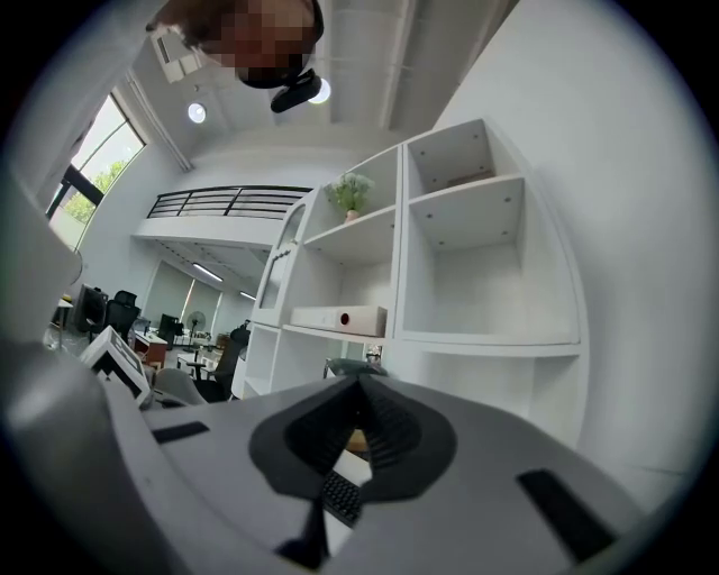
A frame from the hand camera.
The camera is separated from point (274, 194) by 104.9 inches.
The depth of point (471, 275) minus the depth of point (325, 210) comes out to -10.5 inches.
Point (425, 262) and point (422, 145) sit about 16.4 inches from each other.
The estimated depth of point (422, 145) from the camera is 17.8 inches.
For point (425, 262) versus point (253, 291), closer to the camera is point (425, 262).
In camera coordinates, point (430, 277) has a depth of 18.1 inches.
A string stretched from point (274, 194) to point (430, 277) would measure 128.8 inches.
